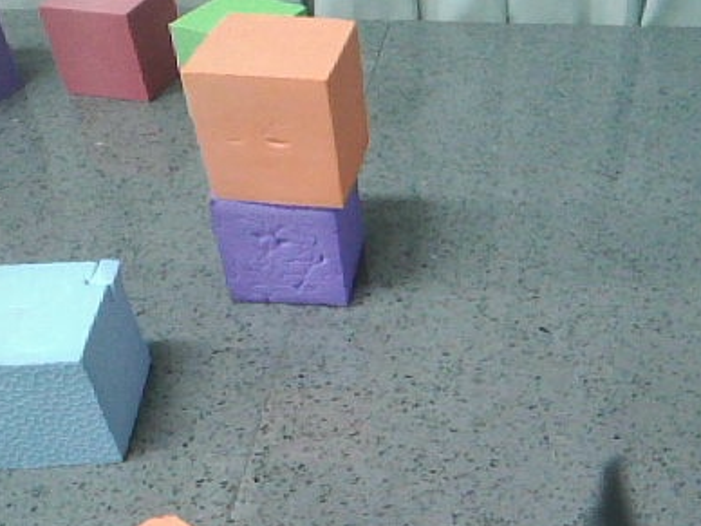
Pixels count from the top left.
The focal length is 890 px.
Who is nearer to the camera, the top block located at (275, 94) or the bottom block located at (295, 255)?
[1] the bottom block
[2] the top block
=> 2
Quick check: width of the top block located at (275, 94)?
[1] 3.2 in
[2] 5.1 in
=> 1
